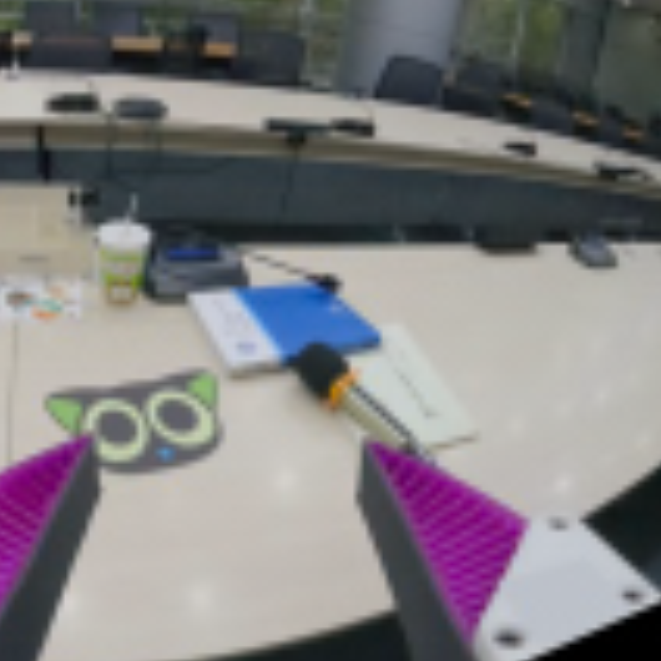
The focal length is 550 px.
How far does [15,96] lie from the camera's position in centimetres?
179.0

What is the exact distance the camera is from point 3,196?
890mm

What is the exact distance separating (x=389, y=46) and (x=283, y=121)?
2517 mm

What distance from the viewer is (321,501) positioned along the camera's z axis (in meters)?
0.69

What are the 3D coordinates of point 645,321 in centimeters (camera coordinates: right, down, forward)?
(93.4, 1.3, 140.6)

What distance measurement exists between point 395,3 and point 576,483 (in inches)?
163.23

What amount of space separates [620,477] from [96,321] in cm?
95.3

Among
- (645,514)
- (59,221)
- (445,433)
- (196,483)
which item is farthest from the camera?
(645,514)

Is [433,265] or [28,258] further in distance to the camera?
[433,265]

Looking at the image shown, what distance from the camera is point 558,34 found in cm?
726.8

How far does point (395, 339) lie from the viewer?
100.0cm

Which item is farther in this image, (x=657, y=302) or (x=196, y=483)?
(x=657, y=302)

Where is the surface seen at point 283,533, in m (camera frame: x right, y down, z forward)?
(-0.047, 0.247, 0.630)

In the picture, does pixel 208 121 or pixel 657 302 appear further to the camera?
pixel 208 121

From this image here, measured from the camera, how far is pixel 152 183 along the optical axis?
2.23 m

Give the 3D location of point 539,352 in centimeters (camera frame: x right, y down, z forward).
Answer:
(45.6, 6.0, 112.8)

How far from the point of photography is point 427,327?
43.56 inches

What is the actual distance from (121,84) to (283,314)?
6.298 ft

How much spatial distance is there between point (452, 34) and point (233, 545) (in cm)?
457.5

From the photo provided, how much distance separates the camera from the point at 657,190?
3.61 meters

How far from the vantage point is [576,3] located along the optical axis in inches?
278.94

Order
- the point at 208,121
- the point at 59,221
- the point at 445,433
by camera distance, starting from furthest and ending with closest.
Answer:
the point at 208,121 > the point at 59,221 > the point at 445,433

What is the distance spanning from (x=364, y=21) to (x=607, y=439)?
4.16m
